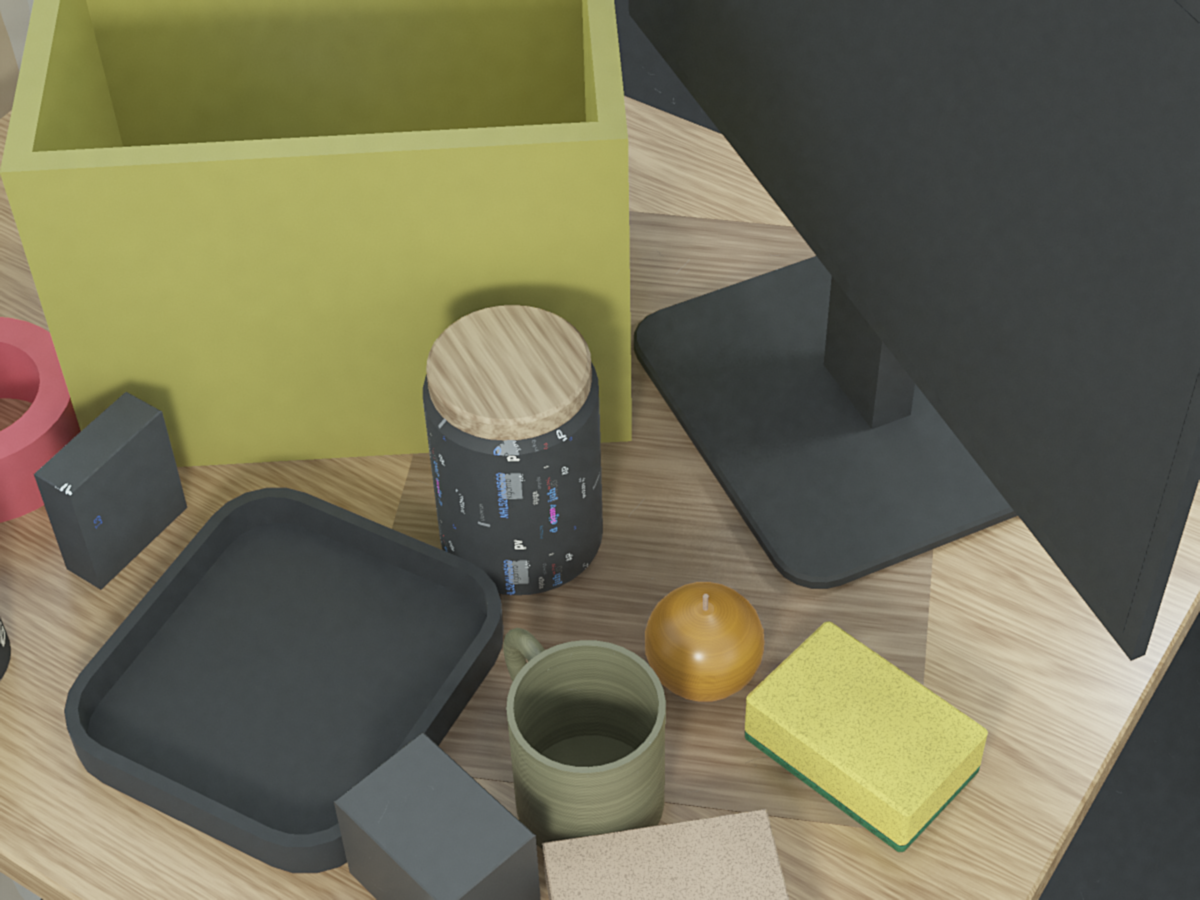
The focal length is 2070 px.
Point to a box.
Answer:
(112,490)

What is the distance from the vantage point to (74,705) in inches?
40.13

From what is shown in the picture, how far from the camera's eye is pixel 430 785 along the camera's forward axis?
0.94 m

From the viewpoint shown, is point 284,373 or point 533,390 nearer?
point 533,390

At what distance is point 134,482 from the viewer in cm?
108.0

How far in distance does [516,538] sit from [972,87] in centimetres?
32.4

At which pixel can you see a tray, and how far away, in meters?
[282,672], 1.056 meters

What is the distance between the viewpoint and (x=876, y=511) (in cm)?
110.9

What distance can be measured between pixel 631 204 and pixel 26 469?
16.00 inches

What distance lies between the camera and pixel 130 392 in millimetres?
1105

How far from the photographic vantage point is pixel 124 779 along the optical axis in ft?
3.28

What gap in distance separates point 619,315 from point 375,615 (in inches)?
7.95

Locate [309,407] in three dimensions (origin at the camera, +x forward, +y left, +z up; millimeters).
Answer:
(1123, 158, 23)

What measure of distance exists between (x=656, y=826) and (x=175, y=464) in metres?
0.34

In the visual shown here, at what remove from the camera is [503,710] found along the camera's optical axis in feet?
3.42

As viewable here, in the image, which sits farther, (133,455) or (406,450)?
(406,450)

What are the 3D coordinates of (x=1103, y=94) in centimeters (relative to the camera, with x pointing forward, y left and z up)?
(80.0, -19.5, 13.7)

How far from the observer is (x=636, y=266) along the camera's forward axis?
49.26 inches

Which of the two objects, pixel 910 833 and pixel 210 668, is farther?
pixel 210 668
